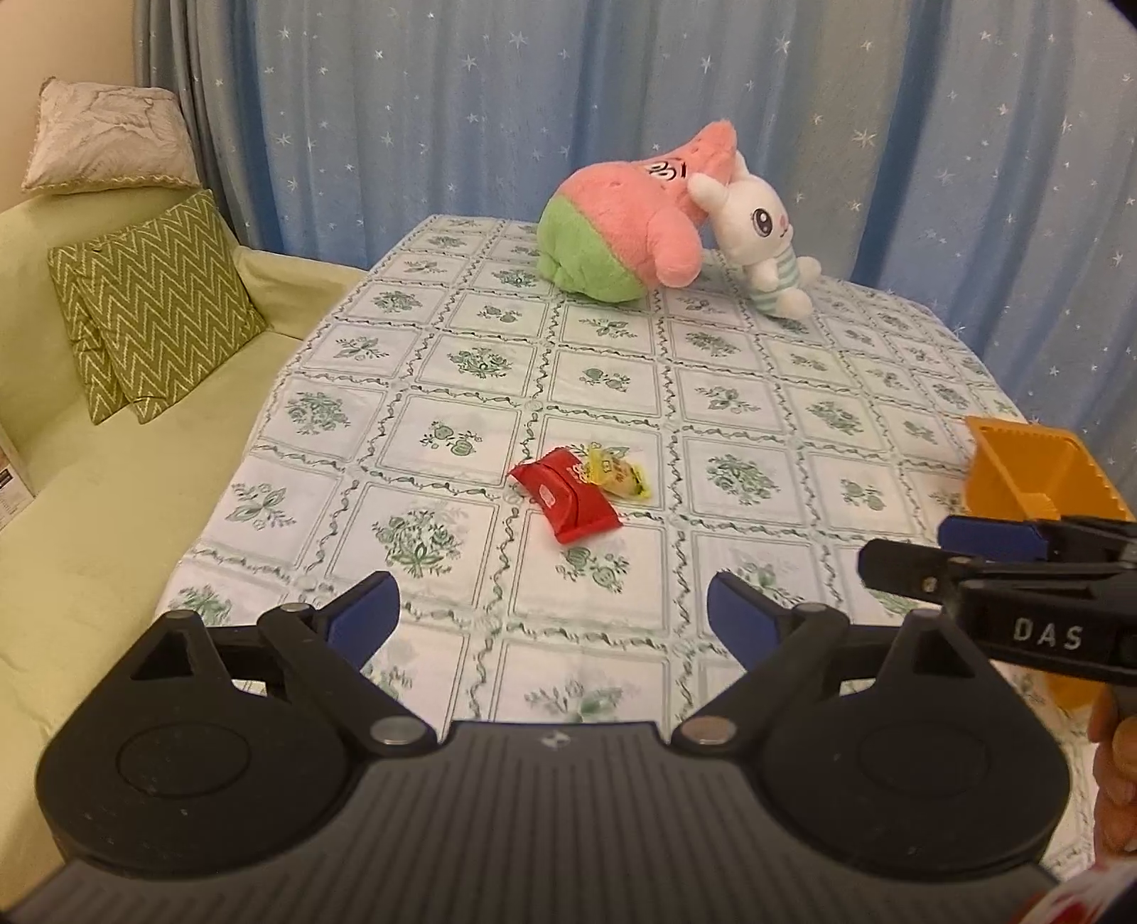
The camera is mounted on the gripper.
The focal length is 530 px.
The white bunny plush at (764, 235) or the green sofa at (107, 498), which one's closer?
Should be the white bunny plush.
The small yellow snack packet at (617, 475) or the patterned tablecloth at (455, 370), which one's closer?
Should be the small yellow snack packet.
The red snack packet at (566, 496) or the pink-and-green plush at (626, 221), which one's closer?
Should be the red snack packet.
the red snack packet at (566, 496) how wide
Report lengths in m. No need to be exact.
0.03 m wide.
